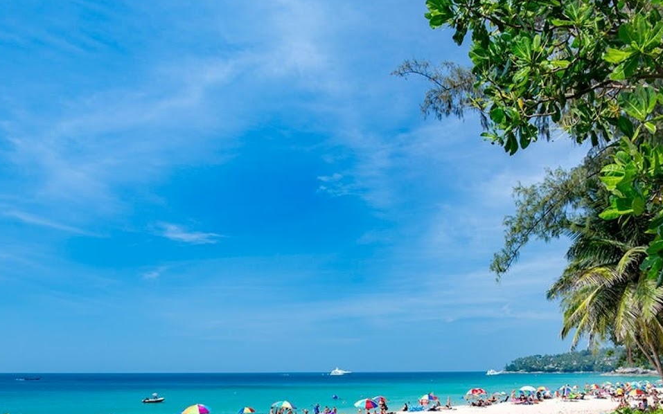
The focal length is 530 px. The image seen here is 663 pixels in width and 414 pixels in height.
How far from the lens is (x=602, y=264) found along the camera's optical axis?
14896mm

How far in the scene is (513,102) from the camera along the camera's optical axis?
420 centimetres

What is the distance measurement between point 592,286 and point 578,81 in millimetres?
11880

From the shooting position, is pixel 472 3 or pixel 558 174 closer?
pixel 472 3

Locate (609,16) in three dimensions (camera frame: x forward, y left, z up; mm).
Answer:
(4276, -2251, 1521)

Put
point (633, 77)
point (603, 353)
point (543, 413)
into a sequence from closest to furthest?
point (633, 77) < point (603, 353) < point (543, 413)

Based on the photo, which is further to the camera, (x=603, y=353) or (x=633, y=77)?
(x=603, y=353)

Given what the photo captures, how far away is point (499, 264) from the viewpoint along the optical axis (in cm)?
1501

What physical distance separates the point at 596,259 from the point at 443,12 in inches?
525

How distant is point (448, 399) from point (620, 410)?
5191 centimetres

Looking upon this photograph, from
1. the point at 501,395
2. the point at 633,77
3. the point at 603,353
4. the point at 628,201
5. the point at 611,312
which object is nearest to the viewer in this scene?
the point at 628,201

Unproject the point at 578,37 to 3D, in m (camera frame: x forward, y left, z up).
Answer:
(4.09, -1.91, 1.30)

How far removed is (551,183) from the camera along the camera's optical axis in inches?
577

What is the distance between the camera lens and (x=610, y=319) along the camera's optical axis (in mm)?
14449

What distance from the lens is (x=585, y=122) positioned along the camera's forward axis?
14.8 ft

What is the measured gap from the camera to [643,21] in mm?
2979

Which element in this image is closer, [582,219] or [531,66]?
[531,66]

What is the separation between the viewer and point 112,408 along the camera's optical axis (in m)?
60.4

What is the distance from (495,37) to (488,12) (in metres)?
0.20

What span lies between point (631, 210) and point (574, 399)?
62.7 metres

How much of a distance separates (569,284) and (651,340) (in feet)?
8.72

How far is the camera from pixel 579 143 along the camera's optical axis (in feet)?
15.1

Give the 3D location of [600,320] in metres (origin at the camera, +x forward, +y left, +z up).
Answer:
(14.72, -7.87, -3.31)
